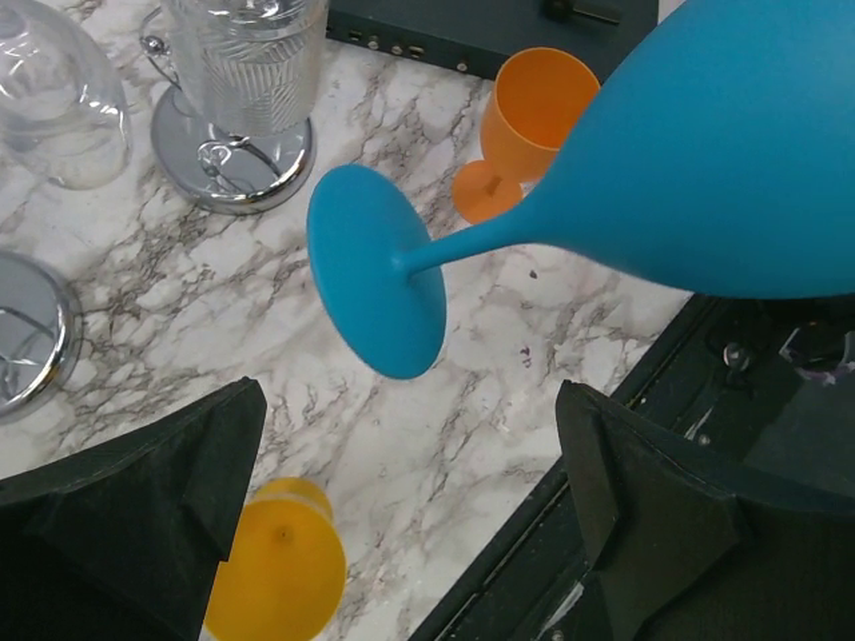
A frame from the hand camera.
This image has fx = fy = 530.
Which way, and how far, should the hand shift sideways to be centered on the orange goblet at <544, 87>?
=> Right: 0.096 m.
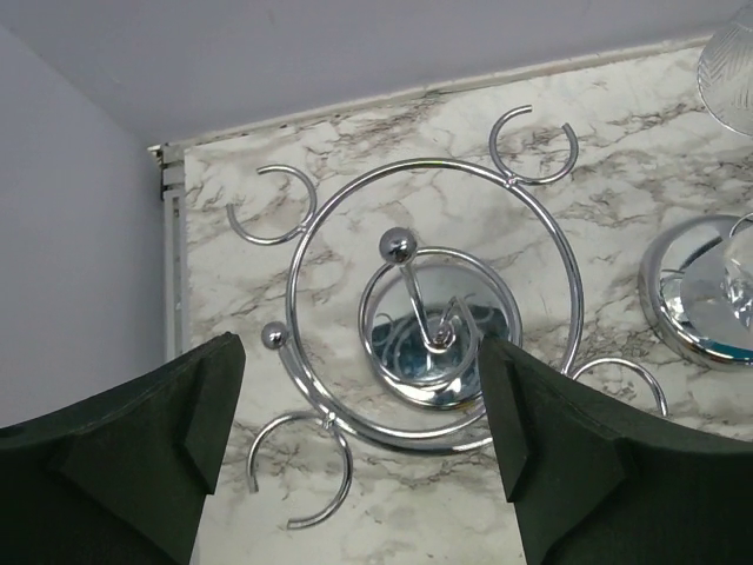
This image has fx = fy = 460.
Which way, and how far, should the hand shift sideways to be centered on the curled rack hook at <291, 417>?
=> Left: 0.081 m.
